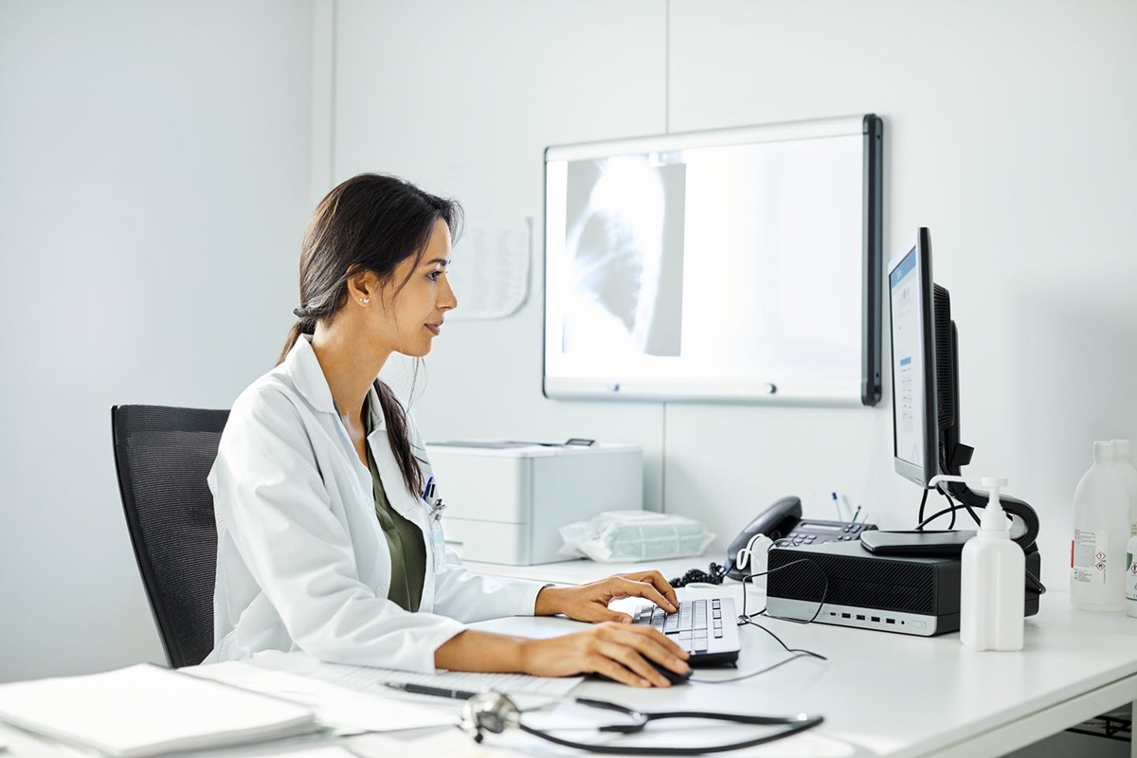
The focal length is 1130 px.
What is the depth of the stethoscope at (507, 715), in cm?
97.3
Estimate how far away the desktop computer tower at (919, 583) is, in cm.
156.4
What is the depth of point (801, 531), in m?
2.139
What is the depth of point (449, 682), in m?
1.203
